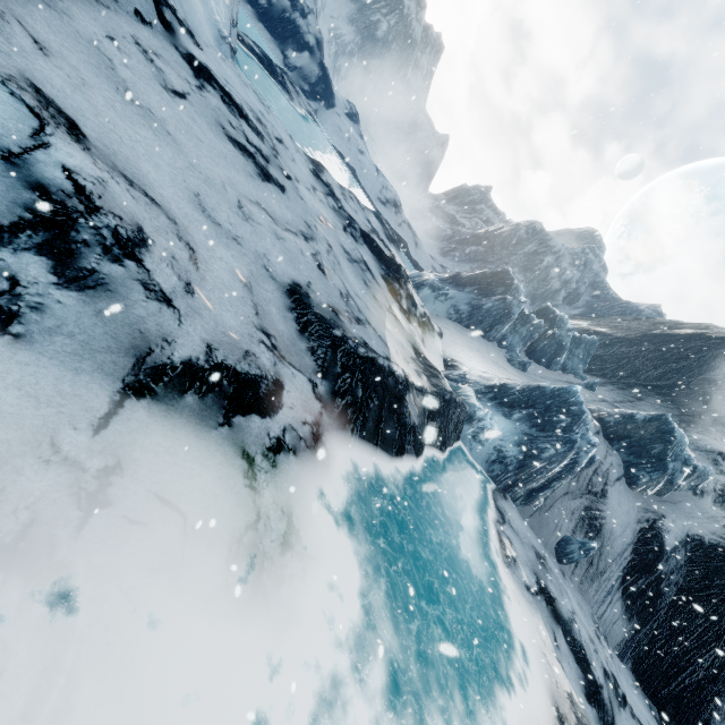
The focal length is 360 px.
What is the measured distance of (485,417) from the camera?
1845 centimetres

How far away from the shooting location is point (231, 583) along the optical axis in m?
4.21

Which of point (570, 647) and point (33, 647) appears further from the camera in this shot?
point (570, 647)

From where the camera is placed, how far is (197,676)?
3.55 meters

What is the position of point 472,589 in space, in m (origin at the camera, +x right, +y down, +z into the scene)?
(3.07, 6.31, 10.07)

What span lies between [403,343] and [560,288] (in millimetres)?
68454

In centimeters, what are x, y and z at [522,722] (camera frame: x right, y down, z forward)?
(352, 789, 795)

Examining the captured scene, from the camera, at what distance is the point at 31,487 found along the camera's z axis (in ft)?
10.3

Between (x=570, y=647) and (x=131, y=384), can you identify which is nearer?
(x=131, y=384)

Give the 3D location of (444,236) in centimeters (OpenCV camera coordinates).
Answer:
(1711, -2631, 7550)

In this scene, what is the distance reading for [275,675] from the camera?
416cm

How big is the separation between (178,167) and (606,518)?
25643 mm

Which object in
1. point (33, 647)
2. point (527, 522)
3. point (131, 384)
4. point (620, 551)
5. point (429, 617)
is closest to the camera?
point (33, 647)

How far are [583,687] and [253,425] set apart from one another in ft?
47.8

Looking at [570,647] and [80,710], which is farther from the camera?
[570,647]

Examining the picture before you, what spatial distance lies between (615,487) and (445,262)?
53811 mm

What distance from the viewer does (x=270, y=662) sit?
4172mm

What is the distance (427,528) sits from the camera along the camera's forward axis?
9.74 metres

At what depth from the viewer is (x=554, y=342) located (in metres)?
34.2

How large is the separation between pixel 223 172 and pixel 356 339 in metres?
5.61

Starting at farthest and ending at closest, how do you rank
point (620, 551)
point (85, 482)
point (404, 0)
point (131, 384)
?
point (404, 0)
point (620, 551)
point (131, 384)
point (85, 482)

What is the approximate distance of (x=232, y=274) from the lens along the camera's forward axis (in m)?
7.32

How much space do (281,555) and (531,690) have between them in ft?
29.8
